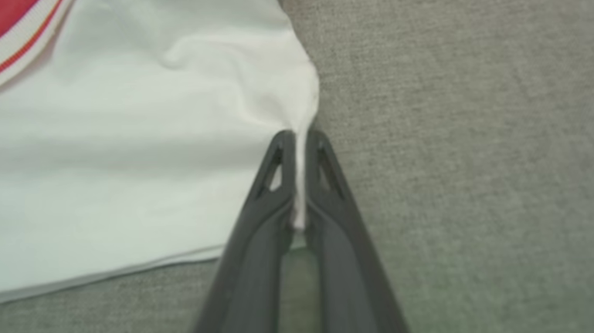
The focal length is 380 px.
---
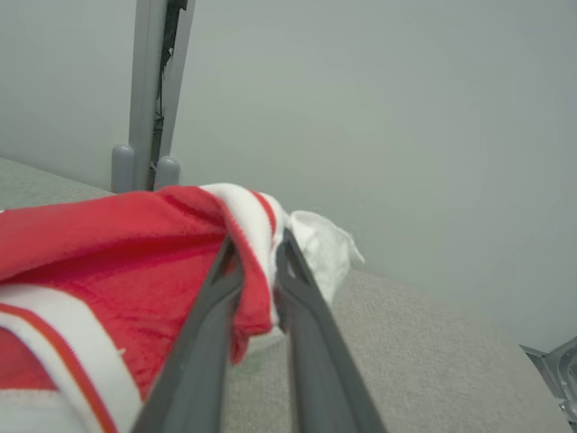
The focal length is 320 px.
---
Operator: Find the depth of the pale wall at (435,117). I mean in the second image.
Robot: 48.8 centimetres
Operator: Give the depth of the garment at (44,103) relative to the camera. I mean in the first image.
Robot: 11.1 centimetres
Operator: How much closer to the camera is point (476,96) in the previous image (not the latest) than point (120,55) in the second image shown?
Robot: 33.0 centimetres
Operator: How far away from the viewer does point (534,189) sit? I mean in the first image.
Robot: 9.7 centimetres
